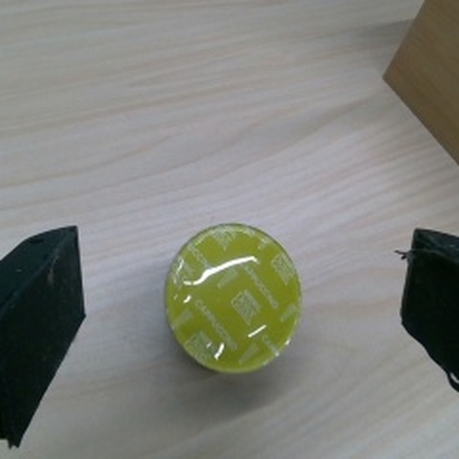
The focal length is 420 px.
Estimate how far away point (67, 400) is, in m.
0.157
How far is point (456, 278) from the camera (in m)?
0.082
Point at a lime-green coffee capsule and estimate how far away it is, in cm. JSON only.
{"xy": [232, 295], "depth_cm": 14.6}
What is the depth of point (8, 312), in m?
0.068
